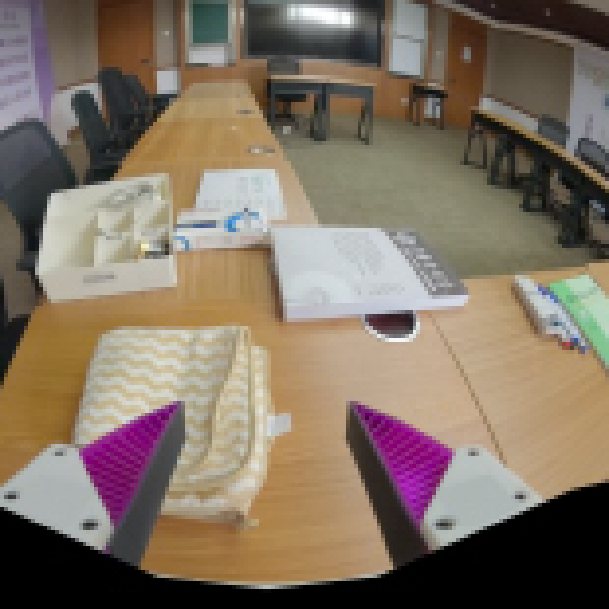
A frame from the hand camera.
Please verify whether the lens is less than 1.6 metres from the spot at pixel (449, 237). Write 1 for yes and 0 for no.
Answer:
0
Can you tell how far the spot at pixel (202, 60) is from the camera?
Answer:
4.13 metres
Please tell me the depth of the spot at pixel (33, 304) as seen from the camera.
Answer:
1.43 metres
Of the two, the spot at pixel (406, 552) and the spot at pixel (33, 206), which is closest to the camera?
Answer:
the spot at pixel (406, 552)
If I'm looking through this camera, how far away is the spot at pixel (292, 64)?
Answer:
3.91 metres
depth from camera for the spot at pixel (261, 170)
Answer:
0.82 metres
